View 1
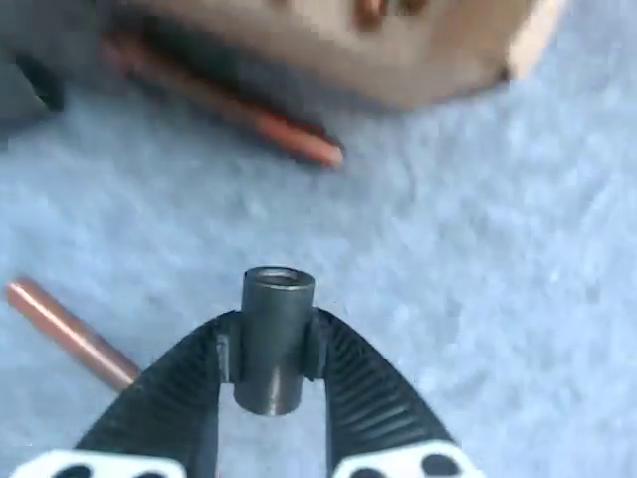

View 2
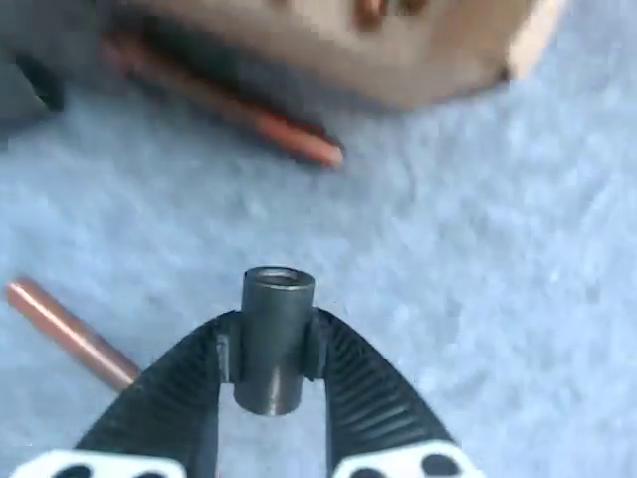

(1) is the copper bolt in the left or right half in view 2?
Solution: left
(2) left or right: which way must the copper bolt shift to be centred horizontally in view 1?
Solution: right
